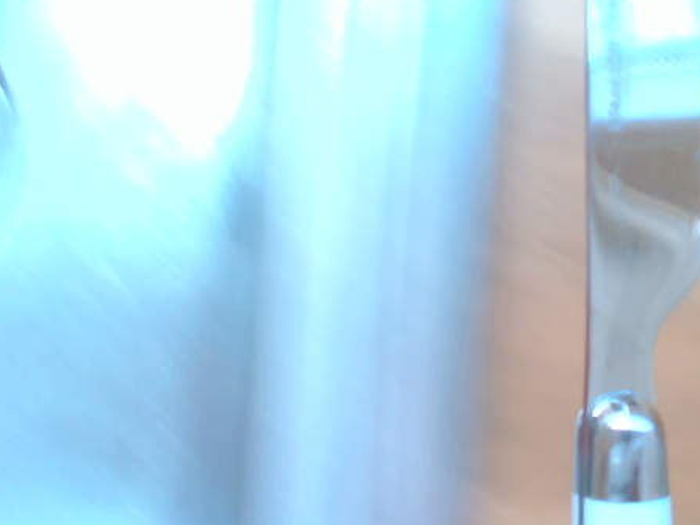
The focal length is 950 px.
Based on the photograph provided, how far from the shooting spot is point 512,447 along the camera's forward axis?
315 millimetres

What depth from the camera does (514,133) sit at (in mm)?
321

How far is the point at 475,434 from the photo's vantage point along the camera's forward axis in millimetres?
316

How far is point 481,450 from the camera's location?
0.316m

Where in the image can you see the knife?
(630,312)

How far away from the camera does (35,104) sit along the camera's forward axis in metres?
0.388

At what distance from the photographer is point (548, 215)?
0.319m

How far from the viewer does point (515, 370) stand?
317mm

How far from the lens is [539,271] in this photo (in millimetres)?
318

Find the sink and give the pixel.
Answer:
(359,281)
